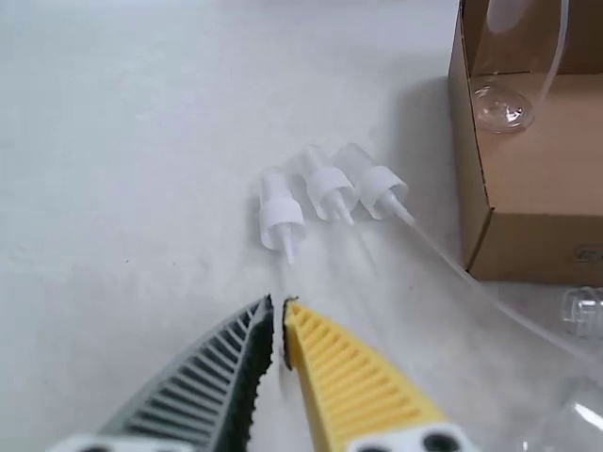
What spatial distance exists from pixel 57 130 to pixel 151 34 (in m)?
0.120

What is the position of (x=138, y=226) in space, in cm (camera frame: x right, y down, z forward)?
(-9.2, -0.1, 23.6)

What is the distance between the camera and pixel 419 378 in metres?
0.174

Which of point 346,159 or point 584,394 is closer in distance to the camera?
point 584,394

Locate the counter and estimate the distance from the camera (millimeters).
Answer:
(123,140), 278 millimeters

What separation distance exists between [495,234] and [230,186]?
142 millimetres

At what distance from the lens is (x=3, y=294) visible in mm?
226

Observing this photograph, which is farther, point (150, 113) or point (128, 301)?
point (150, 113)

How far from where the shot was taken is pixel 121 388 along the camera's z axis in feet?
0.615

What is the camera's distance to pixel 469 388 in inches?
6.65

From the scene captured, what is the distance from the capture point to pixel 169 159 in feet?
0.859

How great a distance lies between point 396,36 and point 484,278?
0.196 m

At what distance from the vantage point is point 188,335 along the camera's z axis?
196 mm

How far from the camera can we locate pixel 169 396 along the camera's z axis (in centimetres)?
8.9

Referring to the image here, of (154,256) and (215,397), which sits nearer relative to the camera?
(215,397)

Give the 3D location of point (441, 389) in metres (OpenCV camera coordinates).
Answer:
(0.055, 0.064, 0.170)

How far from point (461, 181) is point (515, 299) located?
6.4 cm

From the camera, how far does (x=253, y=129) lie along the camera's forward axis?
0.269m
